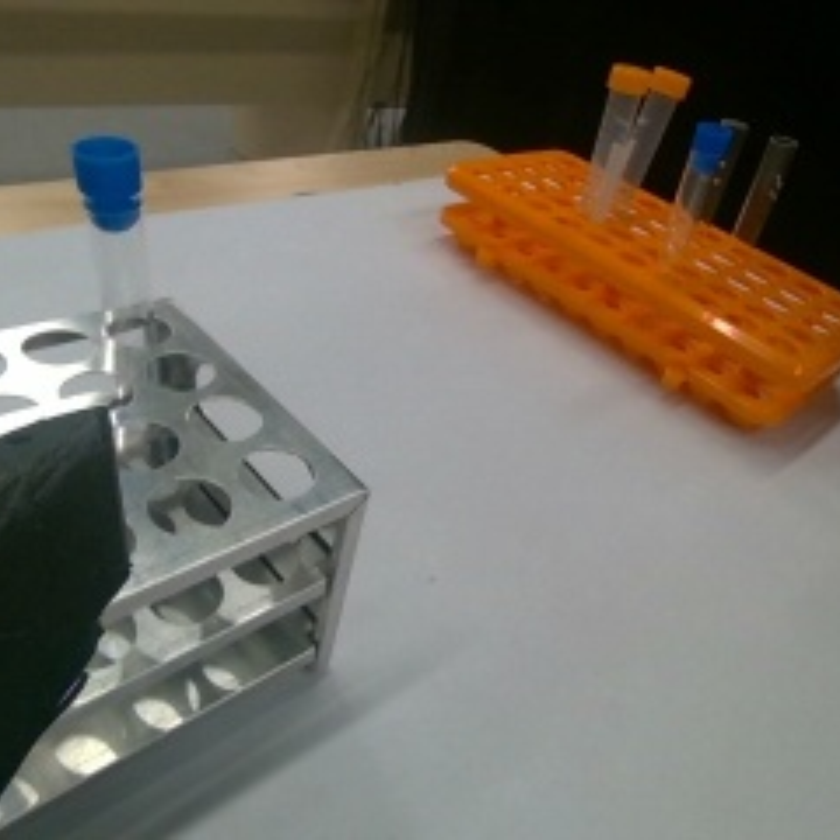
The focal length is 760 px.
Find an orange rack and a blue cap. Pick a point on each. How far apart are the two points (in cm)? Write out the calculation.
Orange rack: pixel (743, 334), depth ≈ 36.9 cm
Blue cap: pixel (103, 155), depth ≈ 18.1 cm
Difference across the image ≈ 23.5 cm
Depth difference = 36.9 - 18.1 = 18.8 cm
Straight-line distance = √(difference across the image² + depth difference²) = √(23.5² + 18.8²) = 30.1 cm
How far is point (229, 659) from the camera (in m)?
0.21
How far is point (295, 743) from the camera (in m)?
0.21
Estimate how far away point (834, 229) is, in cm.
106.8
